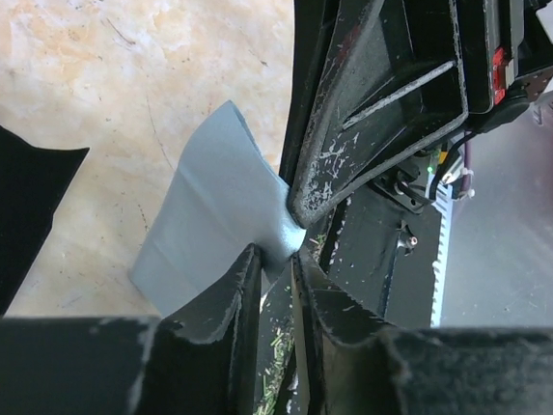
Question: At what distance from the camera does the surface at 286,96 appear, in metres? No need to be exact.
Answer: 0.35 metres

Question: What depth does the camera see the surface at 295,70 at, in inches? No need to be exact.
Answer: 5 inches

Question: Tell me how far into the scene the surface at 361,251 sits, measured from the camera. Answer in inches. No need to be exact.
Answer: 13 inches

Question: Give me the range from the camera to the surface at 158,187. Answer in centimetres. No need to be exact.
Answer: 26 centimetres

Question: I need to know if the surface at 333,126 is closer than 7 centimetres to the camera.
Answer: No

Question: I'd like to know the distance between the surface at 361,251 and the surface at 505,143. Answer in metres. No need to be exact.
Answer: 0.35 metres

